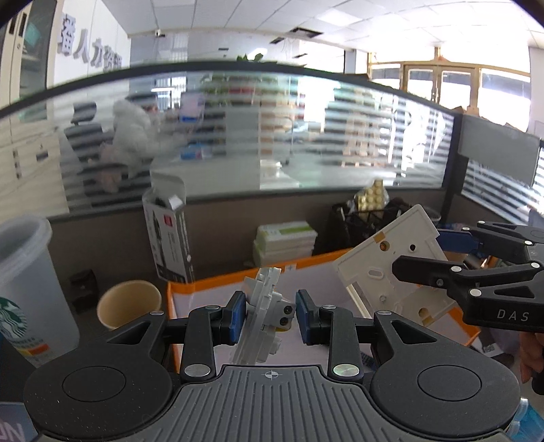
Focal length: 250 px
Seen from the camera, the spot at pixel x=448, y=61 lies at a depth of 8.9 ft.
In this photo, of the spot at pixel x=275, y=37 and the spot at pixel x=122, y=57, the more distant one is the spot at pixel x=275, y=37.
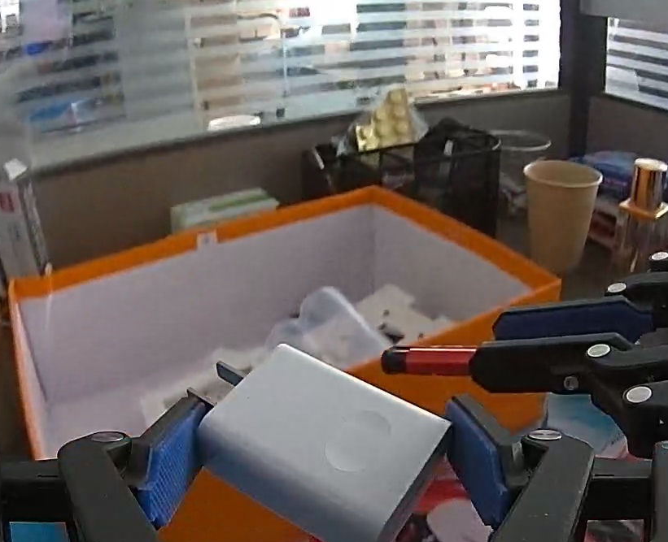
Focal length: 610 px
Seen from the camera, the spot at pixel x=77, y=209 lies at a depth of 1.7 ft.
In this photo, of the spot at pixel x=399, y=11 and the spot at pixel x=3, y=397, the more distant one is the spot at pixel x=399, y=11.
